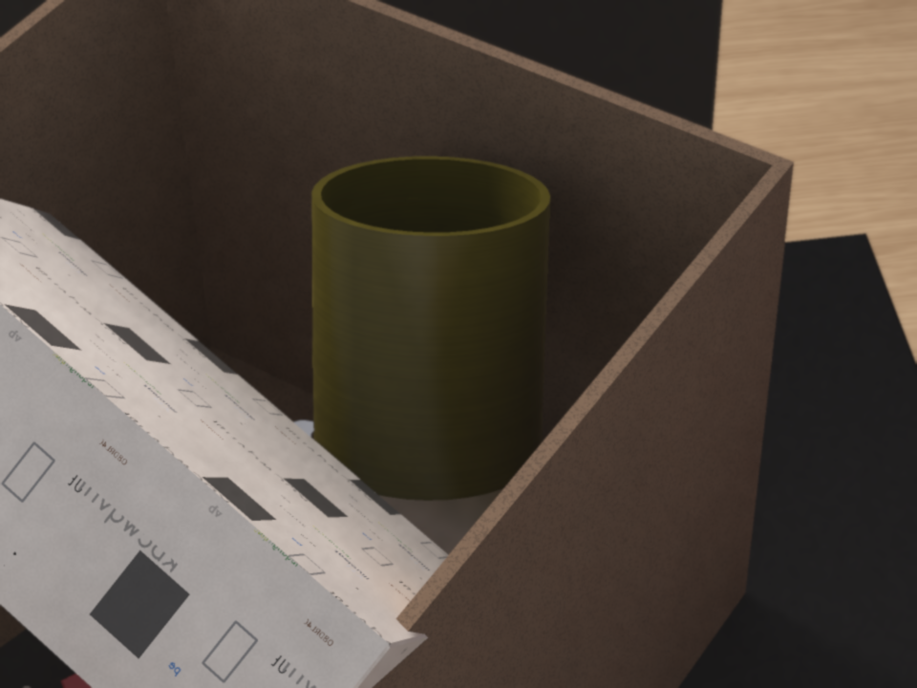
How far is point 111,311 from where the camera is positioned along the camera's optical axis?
2.349ft

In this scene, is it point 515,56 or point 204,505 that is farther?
point 515,56

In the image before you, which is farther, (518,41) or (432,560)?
(518,41)

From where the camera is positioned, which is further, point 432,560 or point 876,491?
point 876,491

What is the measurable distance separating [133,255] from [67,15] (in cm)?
12.7

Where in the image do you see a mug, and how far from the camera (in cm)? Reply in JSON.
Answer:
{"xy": [429, 323], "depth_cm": 74.3}

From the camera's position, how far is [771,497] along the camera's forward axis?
3.076ft

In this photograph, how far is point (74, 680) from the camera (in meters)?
0.78

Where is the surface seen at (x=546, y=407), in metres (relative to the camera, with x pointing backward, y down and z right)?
(-0.892, 0.024, 0.034)

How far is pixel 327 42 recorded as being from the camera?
83.1cm

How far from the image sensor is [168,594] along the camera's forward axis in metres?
0.60

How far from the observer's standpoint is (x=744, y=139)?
2465mm

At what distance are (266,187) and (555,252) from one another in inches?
5.29

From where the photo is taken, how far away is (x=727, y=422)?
0.80 meters

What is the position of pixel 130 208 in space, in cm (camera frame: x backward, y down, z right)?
(-90.1, -5.2, -12.7)

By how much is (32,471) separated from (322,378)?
0.18m

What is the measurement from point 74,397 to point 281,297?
33.7cm

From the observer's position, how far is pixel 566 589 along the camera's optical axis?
0.72m
